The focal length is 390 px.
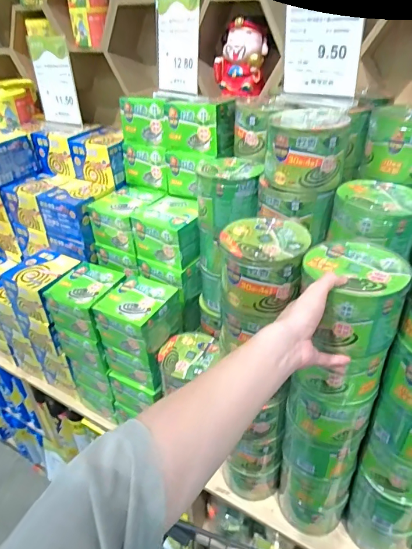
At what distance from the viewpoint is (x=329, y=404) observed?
2.027 ft

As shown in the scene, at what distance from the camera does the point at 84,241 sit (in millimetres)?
992

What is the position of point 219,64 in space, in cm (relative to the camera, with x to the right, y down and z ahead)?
(3.7, -56.6, 105.9)

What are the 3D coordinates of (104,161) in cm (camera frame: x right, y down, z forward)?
(-25.3, -28.0, 98.0)

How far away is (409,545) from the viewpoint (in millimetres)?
796

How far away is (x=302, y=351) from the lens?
434mm

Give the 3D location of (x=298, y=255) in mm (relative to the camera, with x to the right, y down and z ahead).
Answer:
(130, -27, 550)

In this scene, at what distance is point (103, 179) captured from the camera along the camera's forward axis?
1014mm

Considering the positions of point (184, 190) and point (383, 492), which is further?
point (184, 190)

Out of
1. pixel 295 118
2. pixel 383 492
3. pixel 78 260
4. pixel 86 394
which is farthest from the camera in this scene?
pixel 86 394

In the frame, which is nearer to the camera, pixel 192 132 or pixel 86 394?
pixel 192 132

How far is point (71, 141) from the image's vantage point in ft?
3.299

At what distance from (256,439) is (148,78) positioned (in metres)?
1.169

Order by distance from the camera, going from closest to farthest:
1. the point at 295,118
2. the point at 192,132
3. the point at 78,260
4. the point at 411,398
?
the point at 411,398
the point at 295,118
the point at 192,132
the point at 78,260

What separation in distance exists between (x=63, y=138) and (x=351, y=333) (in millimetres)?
872

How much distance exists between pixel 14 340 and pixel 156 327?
22.63 inches

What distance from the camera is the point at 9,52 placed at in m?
1.392

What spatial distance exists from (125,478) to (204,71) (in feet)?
3.450

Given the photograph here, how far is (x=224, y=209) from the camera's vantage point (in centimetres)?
75.5

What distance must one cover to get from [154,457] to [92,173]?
85.9cm

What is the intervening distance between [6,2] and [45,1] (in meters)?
0.328

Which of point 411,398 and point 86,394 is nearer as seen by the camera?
point 411,398

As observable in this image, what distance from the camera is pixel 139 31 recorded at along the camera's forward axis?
1217 mm
